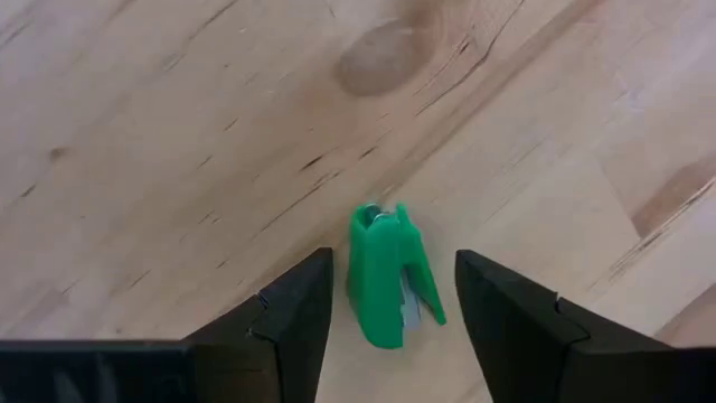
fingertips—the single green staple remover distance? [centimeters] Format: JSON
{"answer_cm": 0.8}
